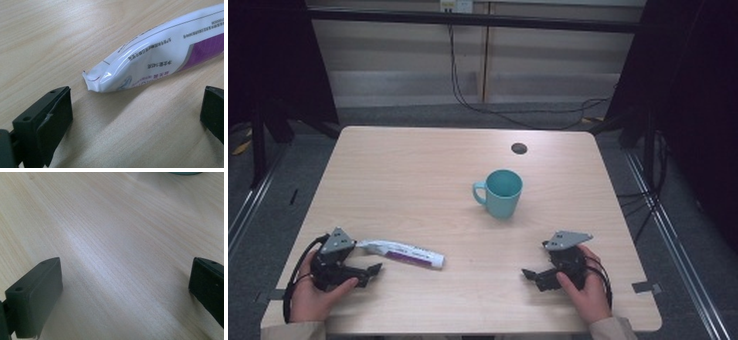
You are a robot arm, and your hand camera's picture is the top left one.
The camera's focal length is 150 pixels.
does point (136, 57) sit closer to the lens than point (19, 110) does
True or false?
true
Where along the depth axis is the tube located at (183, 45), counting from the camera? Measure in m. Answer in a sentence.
The tube located at (183, 45) sits about 0.097 metres away.
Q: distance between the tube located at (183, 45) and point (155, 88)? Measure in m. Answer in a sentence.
They're about 0.036 metres apart.
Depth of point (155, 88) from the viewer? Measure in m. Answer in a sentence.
Its depth is about 0.112 metres.
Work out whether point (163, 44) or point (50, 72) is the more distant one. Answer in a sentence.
My answer is point (50, 72).
